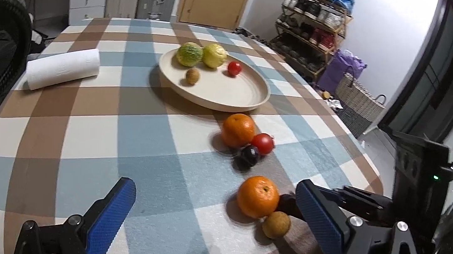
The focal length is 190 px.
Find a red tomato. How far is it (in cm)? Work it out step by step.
Pixel: (264, 143)
Opposite edges: (256, 135), (271, 151)
Apparent size = sqrt((271 - 256)^2 + (151 - 135)^2) = 22 px
Real size ≈ 2.8 cm
Distance from the camera = focal length * real size / apparent size = 190 * 2.8 / 22 = 24.2 cm
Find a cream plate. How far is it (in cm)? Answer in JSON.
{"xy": [221, 92], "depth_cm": 32.6}
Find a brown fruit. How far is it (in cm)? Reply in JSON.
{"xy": [277, 224], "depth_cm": 15.2}
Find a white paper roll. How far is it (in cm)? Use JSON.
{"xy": [68, 66], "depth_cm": 21.0}
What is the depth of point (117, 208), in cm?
8.2
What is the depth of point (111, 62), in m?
0.302
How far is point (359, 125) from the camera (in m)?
1.017
